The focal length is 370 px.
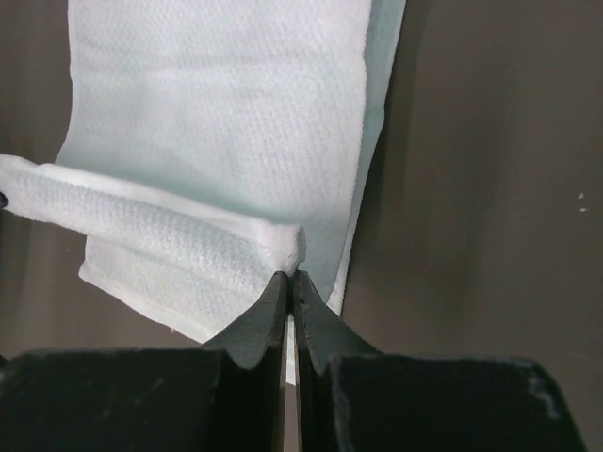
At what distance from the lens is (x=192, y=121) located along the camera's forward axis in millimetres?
229

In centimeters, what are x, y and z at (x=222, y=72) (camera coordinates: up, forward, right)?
(9.2, 21.5, -4.6)

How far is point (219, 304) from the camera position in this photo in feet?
0.746

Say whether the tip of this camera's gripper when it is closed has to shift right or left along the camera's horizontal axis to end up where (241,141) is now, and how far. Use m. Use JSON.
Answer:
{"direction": "left", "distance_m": 0.030}

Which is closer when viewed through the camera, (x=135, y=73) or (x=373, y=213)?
(x=373, y=213)

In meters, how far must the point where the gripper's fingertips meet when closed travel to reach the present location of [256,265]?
0.021

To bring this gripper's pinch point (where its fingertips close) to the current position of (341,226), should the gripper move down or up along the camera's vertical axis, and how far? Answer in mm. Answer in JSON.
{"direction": "up", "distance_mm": 21}

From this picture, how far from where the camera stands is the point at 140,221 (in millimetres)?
195

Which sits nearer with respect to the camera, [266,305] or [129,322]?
[266,305]

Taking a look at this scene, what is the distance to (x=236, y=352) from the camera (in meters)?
0.071

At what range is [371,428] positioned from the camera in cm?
3.0

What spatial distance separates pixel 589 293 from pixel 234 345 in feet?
0.454

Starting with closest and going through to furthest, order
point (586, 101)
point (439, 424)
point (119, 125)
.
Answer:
point (439, 424)
point (586, 101)
point (119, 125)

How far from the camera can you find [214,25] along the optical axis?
217mm

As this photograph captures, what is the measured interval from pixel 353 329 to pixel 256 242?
2.72 inches

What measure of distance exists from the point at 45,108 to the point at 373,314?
34.7cm

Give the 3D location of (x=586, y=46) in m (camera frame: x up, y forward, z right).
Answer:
(0.069, 0.138, 0.107)

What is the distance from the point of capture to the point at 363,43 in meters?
0.169

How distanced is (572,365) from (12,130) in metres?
0.483

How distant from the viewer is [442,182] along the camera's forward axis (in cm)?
16.5

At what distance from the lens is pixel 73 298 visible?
321mm

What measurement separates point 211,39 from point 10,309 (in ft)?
1.177

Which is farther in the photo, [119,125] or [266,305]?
[119,125]

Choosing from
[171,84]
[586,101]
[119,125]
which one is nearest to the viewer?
[586,101]

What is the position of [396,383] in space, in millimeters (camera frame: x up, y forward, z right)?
(-14, 32, 8)

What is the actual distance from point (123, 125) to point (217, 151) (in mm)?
96

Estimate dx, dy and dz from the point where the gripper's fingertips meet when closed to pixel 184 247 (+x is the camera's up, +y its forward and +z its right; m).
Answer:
(0.011, 0.031, -0.054)
